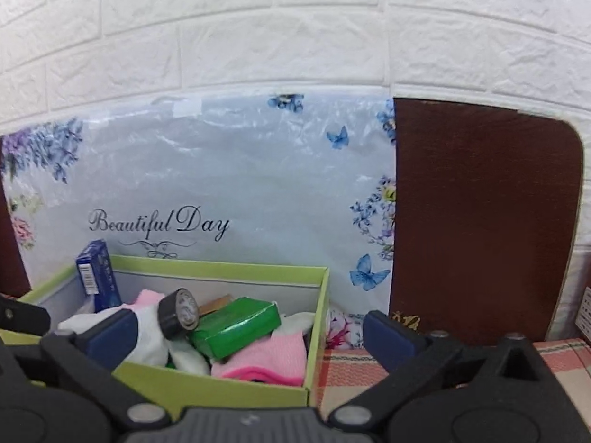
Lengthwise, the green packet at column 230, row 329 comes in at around 72 mm.
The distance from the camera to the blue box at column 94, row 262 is 337 mm.
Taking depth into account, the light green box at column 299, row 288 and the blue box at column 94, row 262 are 208 mm apart.
